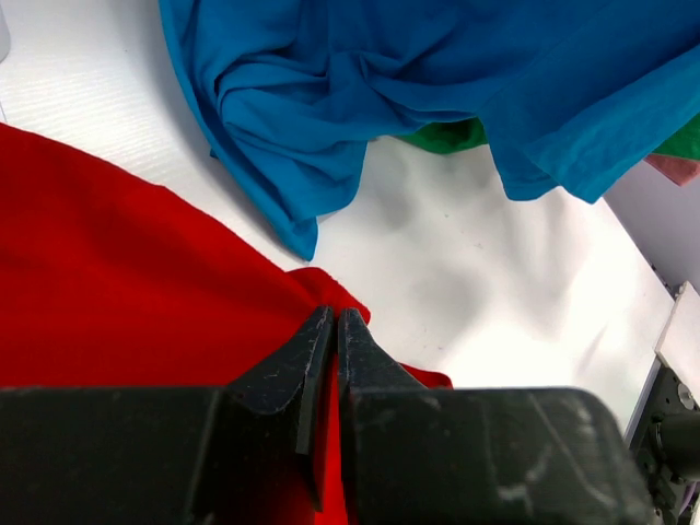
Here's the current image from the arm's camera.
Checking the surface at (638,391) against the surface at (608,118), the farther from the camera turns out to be the surface at (638,391).
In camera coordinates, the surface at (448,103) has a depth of 29.5 cm.
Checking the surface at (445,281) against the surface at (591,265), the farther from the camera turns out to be the surface at (591,265).
